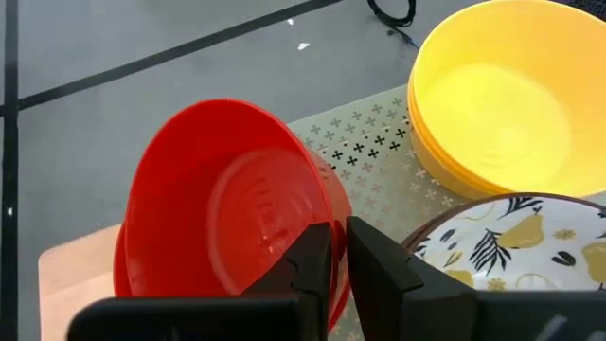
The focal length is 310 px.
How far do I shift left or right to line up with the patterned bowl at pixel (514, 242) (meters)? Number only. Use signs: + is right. +0.092
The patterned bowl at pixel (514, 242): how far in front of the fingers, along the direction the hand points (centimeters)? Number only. 3.2
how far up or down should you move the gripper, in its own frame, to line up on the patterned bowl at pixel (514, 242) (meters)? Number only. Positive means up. -0.026
